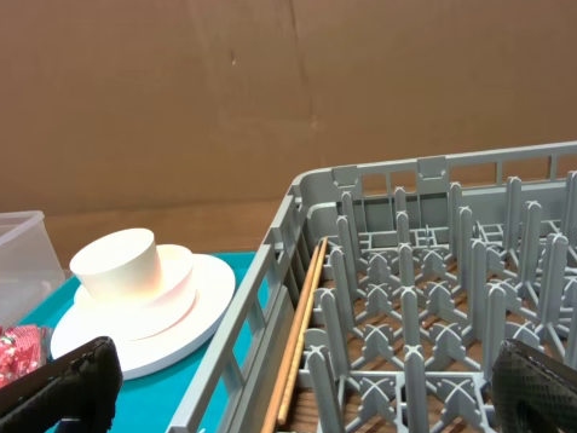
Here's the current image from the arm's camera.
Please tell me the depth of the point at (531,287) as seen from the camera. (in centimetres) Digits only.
33.7
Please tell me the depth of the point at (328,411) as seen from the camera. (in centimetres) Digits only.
23.4
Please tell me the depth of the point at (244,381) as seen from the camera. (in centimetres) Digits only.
24.8
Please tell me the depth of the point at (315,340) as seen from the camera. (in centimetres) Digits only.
31.9
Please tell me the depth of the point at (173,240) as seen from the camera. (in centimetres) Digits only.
61.6
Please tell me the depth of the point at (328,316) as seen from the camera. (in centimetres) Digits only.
26.8
